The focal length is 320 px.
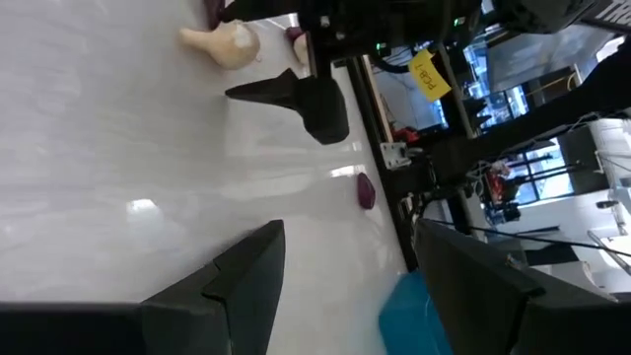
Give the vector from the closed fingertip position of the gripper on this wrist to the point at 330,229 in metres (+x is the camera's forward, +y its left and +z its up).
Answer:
(0.273, -0.005, -0.039)

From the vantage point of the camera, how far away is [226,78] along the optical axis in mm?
293

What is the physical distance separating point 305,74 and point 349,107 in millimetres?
139

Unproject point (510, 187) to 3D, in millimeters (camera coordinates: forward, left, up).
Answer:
(4618, -2793, -100)

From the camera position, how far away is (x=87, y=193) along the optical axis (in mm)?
170

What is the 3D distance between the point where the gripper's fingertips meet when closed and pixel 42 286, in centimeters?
14.3

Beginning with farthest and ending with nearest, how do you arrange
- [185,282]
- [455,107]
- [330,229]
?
[455,107], [330,229], [185,282]

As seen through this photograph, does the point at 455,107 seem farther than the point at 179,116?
Yes

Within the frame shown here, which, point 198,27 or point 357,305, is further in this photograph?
point 357,305

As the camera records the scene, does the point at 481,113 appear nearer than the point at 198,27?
No

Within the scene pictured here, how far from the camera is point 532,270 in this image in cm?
6.6

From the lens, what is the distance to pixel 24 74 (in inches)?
6.28

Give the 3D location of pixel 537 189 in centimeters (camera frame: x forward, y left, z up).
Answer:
(449.3, -311.5, -12.6)

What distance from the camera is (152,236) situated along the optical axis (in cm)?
19.4

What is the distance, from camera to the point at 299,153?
36.9 centimetres

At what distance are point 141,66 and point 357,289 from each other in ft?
1.083

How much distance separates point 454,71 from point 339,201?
956 millimetres

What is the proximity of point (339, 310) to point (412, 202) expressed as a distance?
1.058 feet

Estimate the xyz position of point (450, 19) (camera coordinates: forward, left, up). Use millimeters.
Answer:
(230, -96, 117)

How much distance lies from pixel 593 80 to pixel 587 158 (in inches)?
199.84

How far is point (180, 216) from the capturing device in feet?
0.703

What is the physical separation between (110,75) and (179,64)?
6.1 cm

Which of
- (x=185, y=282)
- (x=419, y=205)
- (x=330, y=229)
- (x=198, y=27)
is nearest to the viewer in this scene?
(x=185, y=282)

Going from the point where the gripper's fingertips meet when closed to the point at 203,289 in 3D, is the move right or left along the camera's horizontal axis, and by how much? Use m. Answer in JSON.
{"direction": "left", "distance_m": 0.032}

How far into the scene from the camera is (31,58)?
0.537 ft

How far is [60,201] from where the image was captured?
15.8 centimetres

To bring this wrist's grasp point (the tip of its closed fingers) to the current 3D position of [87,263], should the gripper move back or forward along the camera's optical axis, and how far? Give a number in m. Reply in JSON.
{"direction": "forward", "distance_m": 0.051}
